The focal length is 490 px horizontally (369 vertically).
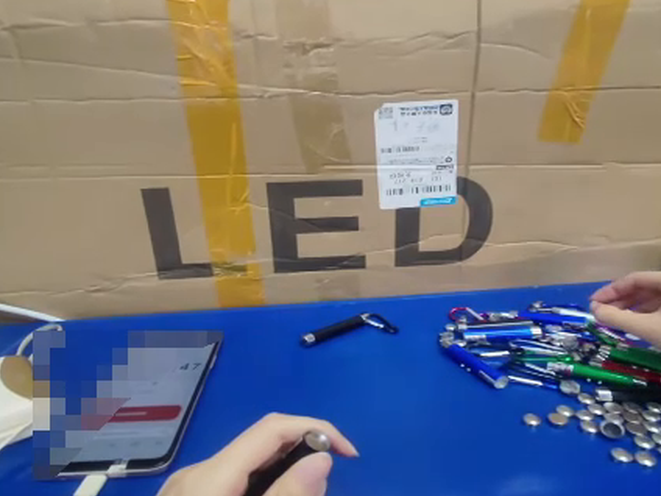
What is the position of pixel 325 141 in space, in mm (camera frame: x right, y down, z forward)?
(-5, -127, 430)

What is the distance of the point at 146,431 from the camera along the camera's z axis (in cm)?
31.2

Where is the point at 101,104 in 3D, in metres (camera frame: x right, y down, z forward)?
(-0.187, -0.155, 0.390)

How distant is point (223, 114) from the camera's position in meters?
0.408

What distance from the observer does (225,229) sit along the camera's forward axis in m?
0.468

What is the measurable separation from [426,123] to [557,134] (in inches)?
5.03

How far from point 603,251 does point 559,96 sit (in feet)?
0.740

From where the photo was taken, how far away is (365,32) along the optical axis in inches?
15.10

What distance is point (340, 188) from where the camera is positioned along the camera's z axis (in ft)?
1.497

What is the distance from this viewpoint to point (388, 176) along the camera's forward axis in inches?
17.88

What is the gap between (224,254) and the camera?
48.1 cm

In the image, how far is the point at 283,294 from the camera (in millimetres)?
509

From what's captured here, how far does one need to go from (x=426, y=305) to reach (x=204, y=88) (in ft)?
1.083

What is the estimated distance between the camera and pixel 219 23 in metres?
0.370

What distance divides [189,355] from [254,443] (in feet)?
0.670

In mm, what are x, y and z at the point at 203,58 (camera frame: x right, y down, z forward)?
(-103, -202, 381)

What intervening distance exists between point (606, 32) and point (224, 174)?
37.1 centimetres

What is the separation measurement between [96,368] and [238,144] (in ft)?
0.851
